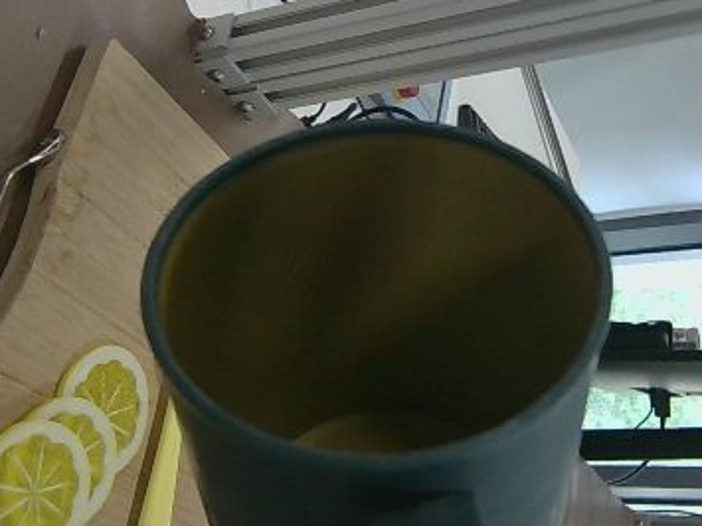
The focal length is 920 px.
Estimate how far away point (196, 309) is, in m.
0.18
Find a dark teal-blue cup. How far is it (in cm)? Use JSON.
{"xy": [378, 295], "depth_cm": 20.9}
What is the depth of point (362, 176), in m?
0.19
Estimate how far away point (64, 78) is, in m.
0.45
